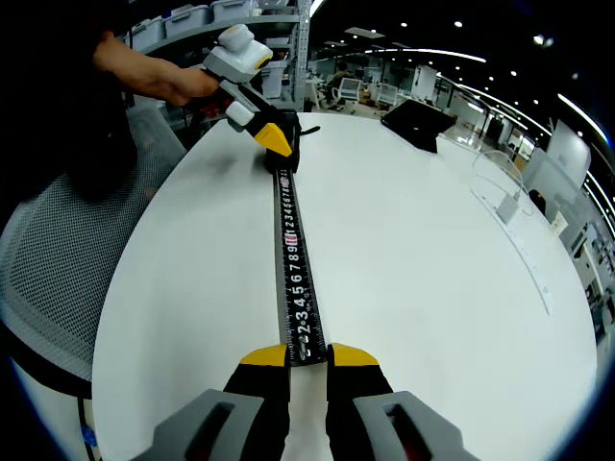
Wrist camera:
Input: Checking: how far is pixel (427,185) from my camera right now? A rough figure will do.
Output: approx. 0.29 m
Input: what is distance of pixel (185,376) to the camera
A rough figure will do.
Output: approx. 0.10 m
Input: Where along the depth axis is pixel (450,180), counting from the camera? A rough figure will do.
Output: approx. 0.33 m
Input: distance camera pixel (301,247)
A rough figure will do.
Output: approx. 0.17 m
